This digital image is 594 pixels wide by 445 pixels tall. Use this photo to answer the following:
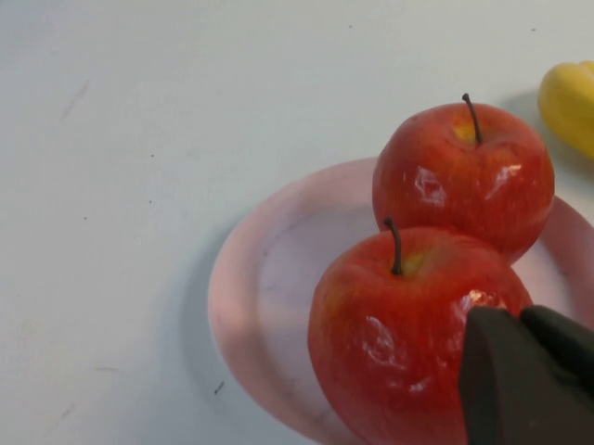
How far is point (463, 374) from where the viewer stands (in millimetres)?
114

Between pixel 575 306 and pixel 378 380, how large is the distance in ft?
0.470

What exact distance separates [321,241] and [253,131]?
4.77 inches

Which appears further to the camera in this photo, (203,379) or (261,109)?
(261,109)

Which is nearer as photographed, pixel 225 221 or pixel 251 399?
pixel 251 399

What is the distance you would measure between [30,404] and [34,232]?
117 mm

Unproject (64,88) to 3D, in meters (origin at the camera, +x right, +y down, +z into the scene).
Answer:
(-0.186, -0.115, 0.460)

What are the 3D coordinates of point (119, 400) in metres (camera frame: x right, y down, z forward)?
(-0.079, 0.078, 0.257)

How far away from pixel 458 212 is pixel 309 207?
0.369ft

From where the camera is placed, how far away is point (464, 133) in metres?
0.239

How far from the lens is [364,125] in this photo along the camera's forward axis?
388mm

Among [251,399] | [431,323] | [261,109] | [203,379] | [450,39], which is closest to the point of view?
[431,323]

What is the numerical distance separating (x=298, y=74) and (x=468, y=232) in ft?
0.844

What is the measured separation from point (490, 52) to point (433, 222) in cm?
26.9

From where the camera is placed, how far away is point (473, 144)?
0.235 metres

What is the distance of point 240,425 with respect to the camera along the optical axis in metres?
0.242

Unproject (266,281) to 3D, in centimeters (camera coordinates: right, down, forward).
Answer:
(-1.4, 2.7, 29.2)

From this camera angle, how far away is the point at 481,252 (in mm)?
188

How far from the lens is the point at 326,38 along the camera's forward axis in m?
0.482

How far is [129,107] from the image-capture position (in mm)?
430

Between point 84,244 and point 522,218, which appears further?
point 84,244

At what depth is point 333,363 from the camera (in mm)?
180

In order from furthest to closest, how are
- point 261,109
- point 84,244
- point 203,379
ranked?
point 261,109 → point 84,244 → point 203,379
